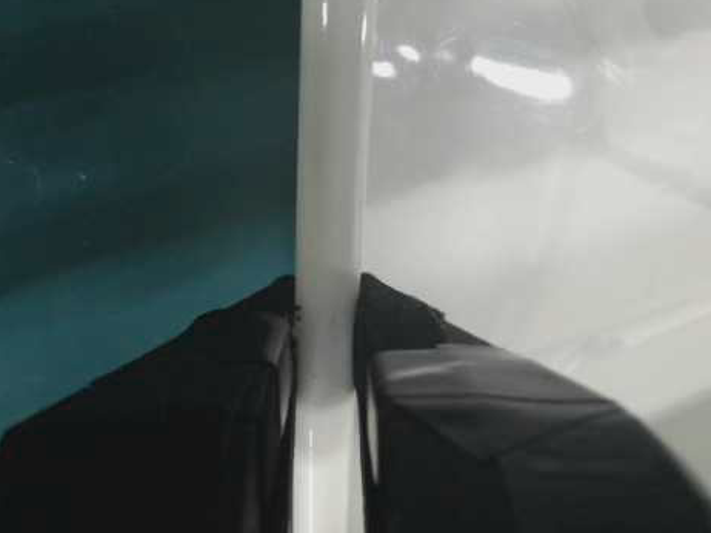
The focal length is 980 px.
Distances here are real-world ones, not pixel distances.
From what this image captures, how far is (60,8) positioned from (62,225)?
3.1 centimetres

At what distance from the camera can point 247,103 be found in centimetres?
14.3

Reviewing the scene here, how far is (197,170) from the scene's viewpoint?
0.145 m

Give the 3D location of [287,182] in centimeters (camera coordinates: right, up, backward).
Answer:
(-1.1, 1.3, -15.4)

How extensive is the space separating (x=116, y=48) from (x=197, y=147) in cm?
1.9

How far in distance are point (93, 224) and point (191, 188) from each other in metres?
0.015

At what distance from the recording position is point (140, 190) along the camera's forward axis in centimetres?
14.2

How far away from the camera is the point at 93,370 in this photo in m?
0.154

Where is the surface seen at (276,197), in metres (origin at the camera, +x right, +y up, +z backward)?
(-0.013, 0.011, -0.155)

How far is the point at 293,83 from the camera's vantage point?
0.146 metres

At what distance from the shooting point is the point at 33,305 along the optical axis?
14.4cm

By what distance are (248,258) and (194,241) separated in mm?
10

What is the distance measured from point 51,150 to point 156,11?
0.078 ft

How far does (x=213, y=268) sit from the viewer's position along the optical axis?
15.5 centimetres

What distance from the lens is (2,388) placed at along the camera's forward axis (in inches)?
5.83

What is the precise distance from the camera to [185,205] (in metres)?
0.147

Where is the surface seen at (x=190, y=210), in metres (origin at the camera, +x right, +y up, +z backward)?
(-0.025, 0.009, -0.148)

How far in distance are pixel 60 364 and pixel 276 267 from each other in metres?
0.038
